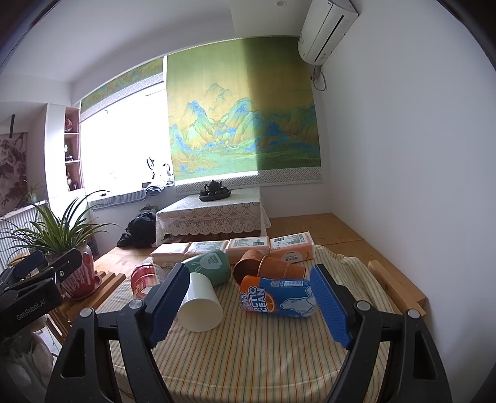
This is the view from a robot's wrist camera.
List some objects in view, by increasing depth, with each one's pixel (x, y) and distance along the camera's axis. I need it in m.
- white cup: [200, 310], 0.264 m
- orange and blue can: [295, 297], 0.269 m
- brown cup: [270, 267], 0.354 m
- brown cup: [249, 264], 0.376 m
- green cup: [214, 264], 0.383 m
- white lace tablecloth: [244, 210], 1.160 m
- black teapot: [213, 187], 1.409 m
- black clothing pile: [140, 232], 1.419 m
- green landscape roller blind: [146, 75], 1.489 m

